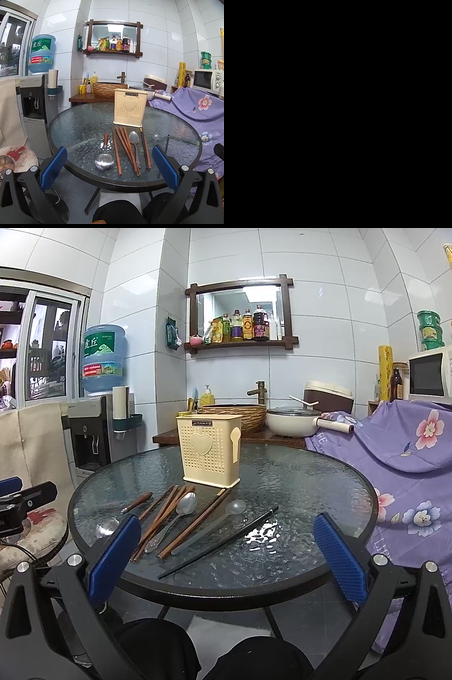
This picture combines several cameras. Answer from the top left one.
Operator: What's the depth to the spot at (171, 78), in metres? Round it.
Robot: 1.33 metres
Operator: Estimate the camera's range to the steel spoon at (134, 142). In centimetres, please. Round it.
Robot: 34 centimetres
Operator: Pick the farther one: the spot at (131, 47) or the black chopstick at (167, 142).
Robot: the spot at (131, 47)
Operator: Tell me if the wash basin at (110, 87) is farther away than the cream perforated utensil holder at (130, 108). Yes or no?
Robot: yes
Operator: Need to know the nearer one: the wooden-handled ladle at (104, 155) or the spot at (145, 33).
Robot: the wooden-handled ladle at (104, 155)
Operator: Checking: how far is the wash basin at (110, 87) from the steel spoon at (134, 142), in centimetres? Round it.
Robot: 73 centimetres
